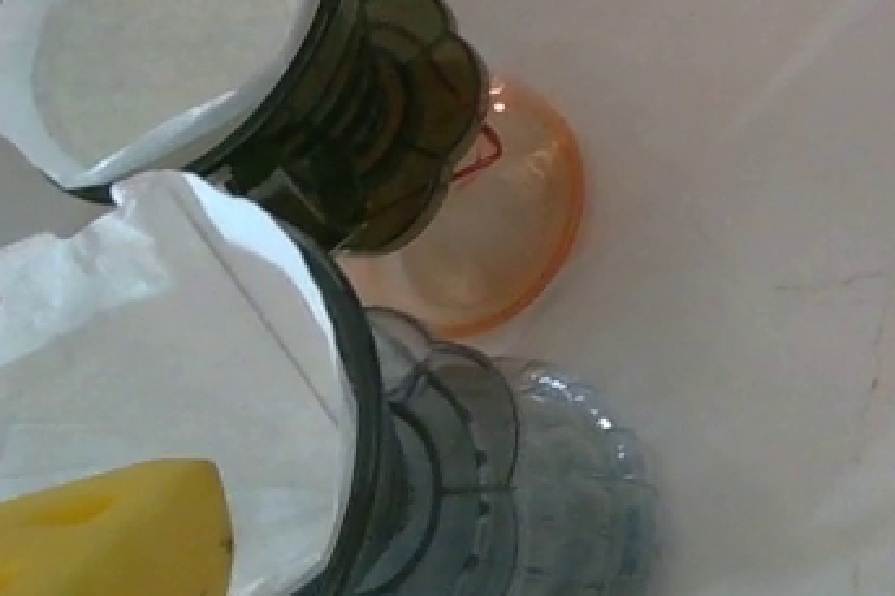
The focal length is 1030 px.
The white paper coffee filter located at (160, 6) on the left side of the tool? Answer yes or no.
Yes
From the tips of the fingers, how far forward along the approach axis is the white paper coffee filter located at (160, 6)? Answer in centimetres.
Looks like 20.9 cm.
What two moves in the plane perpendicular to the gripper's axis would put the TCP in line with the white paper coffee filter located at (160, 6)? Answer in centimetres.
Shift 12.8 cm to the left and 2.3 cm down.
